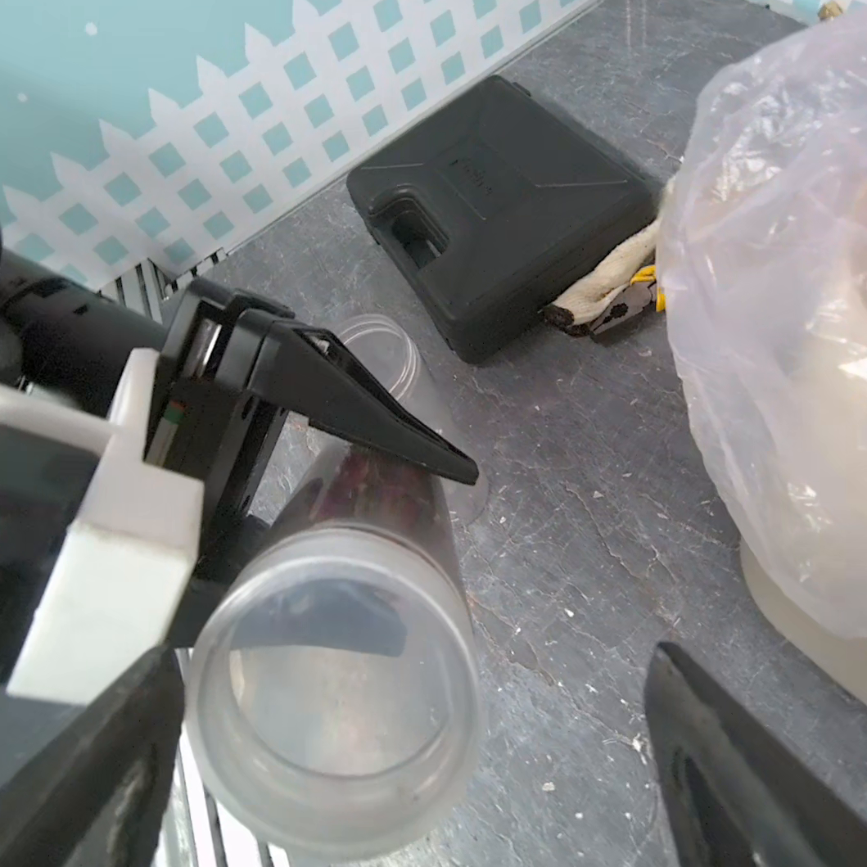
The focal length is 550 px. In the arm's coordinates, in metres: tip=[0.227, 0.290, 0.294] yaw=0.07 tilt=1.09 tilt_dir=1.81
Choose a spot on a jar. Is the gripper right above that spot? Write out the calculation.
Jar: at (364, 557)
Spot straight below the gripper: (427, 695)
Gap right in the image ≈ -0.008 m
Gap up in the image ≈ 0.020 m
Image right, in the arm's axes = (cos(yaw), sin(yaw)) = (cos(0.07), sin(0.07)) = (0.998, 0.070)
Image up, in the arm's axes = (-sin(yaw), cos(yaw)) = (-0.070, 0.998)
Move = gap right × image right + gap up × image up = -0.008 × (0.998, 0.070) + 0.020 × (-0.070, 0.998) = (-0.009, 0.019) m
New position = tip + move = (0.227, 0.290) + (-0.009, 0.019) = (0.218, 0.309) m
Distance to move = √((-0.009)² + 0.019²) = 0.021 m
Lined up (within 0.02 m)? 0.021 ≥ 0.02, so no
